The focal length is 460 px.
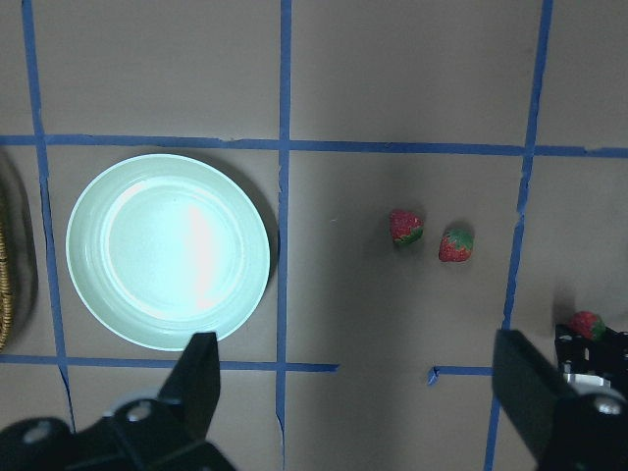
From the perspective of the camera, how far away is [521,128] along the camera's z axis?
44.1 centimetres

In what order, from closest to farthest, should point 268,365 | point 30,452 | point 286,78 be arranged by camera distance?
1. point 30,452
2. point 286,78
3. point 268,365

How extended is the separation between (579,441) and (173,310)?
1.446 feet

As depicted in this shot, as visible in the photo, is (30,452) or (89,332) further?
(89,332)

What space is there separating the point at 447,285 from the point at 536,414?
36.6 cm

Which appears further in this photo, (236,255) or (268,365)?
(268,365)

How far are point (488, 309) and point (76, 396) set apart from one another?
1.504 feet

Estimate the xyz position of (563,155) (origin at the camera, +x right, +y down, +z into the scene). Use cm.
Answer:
(23.5, -7.6, 44.6)

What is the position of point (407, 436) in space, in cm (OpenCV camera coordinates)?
(9.6, 22.7, 51.4)

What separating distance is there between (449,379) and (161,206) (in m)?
0.354

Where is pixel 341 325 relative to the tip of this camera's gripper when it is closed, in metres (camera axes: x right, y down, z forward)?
(0.010, 0.058, 0.326)

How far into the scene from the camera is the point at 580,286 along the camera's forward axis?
47.6cm

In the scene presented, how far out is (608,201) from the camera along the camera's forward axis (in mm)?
456

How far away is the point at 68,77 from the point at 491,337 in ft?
1.626

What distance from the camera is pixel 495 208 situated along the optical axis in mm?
458

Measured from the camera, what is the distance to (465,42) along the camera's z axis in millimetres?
424

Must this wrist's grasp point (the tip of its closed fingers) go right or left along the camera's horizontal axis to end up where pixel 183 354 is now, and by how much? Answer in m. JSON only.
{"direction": "left", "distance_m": 0.050}

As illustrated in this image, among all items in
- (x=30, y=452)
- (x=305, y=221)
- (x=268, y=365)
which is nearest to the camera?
(x=30, y=452)

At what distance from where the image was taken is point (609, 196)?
1.493 ft

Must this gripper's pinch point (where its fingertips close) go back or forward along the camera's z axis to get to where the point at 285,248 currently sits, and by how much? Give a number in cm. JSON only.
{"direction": "forward", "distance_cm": 30.8}

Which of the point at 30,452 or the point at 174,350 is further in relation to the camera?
the point at 174,350

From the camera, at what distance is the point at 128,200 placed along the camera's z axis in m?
0.453

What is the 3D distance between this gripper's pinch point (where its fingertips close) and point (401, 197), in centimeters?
31.3

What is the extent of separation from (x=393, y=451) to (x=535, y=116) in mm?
389

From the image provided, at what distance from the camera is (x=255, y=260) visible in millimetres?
460

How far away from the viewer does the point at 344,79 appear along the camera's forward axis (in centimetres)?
43.1

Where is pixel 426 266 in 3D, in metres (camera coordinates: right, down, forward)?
(0.107, 0.033, 0.471)
